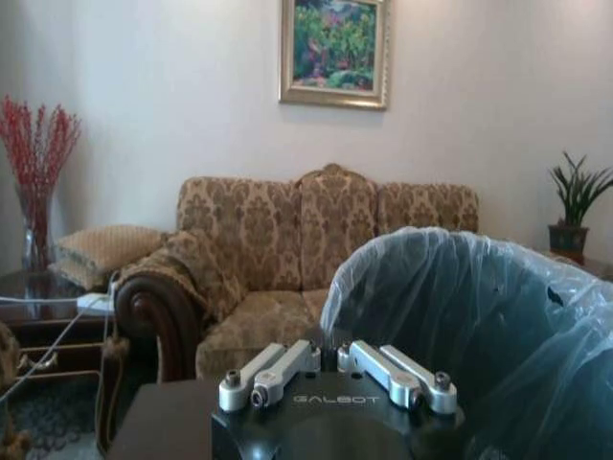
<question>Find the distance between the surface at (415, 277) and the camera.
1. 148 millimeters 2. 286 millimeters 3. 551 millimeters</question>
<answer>2.</answer>
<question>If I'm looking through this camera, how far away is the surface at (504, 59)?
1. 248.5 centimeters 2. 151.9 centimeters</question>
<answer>1.</answer>
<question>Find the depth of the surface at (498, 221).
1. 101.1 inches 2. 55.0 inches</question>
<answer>1.</answer>
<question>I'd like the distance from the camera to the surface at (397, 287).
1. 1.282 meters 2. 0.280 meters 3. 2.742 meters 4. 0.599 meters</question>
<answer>2.</answer>
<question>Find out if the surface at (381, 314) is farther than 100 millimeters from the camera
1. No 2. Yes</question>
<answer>2.</answer>
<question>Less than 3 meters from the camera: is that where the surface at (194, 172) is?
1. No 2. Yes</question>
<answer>2.</answer>
